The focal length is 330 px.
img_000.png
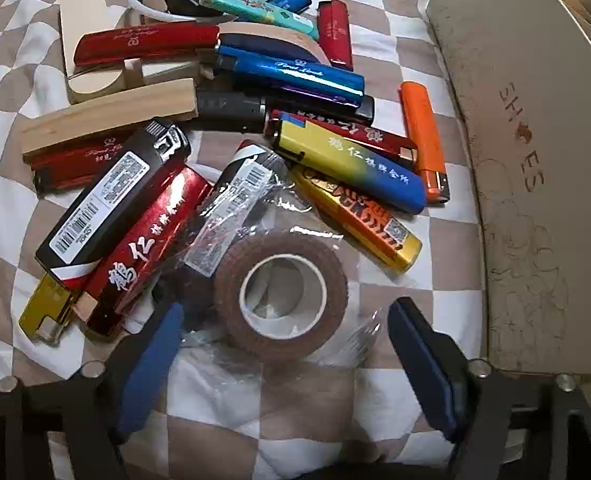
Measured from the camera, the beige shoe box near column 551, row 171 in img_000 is 0.115 m away.
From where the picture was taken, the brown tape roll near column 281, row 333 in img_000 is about 0.110 m away.
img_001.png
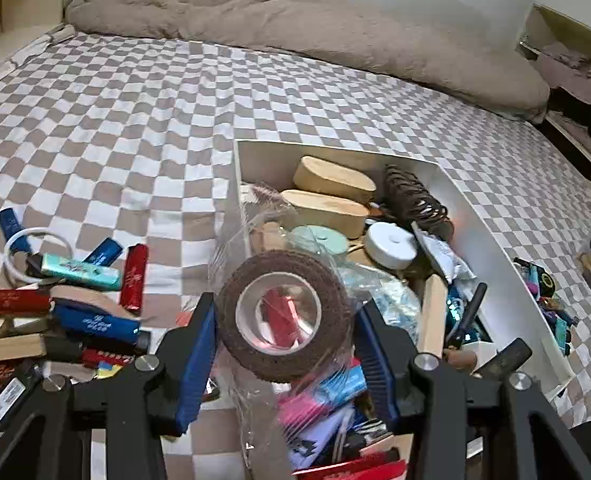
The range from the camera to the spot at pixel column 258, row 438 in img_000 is 0.120 m.
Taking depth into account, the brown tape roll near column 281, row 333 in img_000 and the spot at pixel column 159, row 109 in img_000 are 0.109 m apart.
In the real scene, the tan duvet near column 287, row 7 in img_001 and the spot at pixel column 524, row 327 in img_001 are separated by 1.039 m, point to point.
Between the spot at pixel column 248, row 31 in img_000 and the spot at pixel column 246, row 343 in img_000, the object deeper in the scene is the spot at pixel column 248, row 31 in img_000.
